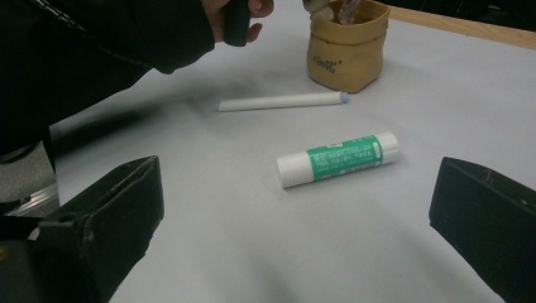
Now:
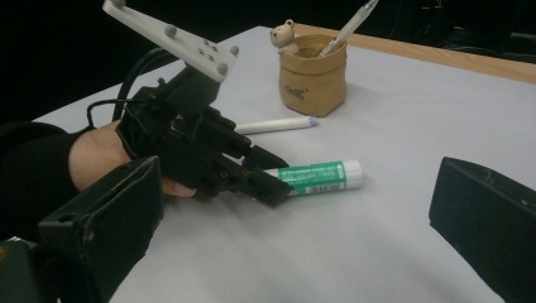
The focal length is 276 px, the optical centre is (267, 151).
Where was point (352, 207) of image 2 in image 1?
[388, 193]
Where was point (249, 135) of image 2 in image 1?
[272, 110]
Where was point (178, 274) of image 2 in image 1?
[196, 254]
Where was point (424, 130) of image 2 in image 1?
[470, 113]
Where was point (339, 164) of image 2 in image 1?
[375, 142]
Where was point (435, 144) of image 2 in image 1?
[484, 129]
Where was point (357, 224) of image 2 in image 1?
[394, 212]
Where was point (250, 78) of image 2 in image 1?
[274, 49]
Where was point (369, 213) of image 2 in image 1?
[408, 202]
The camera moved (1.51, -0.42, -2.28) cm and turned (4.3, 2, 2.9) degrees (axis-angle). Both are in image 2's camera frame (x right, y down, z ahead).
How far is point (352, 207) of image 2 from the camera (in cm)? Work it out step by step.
Same point in image 1: (388, 193)
Lens distortion: small
With the camera's turn undone = (388, 193) rotated by (-4.3, -2, -2.9) degrees = (381, 208)
Parallax in x = 381 - 352 = 29 px
Pixels from centre = 381 - 267 = 114 px
Depth = (focal length × move right - pixels from centre × move ahead) / parallax = (276 × 1.51 - 114 × (-2.28)) / 29 = (416.76 - (-259.92)) / 29 = 676.68 / 29 = 23.3 cm
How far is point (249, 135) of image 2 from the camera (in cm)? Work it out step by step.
Same point in image 1: (272, 110)
Lens distortion: small
With the camera's turn undone = (272, 110) rotated by (-4.3, -2, -2.9) degrees = (261, 131)
Parallax in x = 261 - 249 = 12 px
Pixels from centre = 261 - 267 = -6 px
Depth = (focal length × move right - pixels from centre × move ahead) / parallax = (276 × 1.51 - (-6) × (-2.28)) / 12 = (416.76 - 13.68) / 12 = 403.08 / 12 = 33.6 cm
